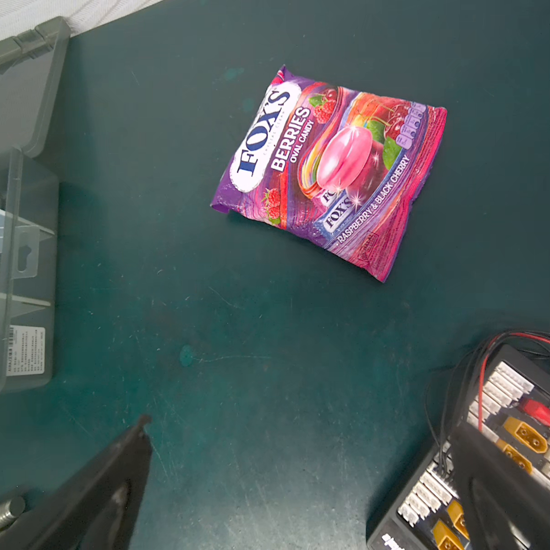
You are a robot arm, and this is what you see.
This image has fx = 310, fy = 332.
> Estimate the candy bag near x=326, y=173's real width, not how big it looks in the image.
5.6 inches, roughly.
> Which of the candy bag near x=326, y=173 and the connector board near x=420, y=522 is the camera farther from?
the candy bag
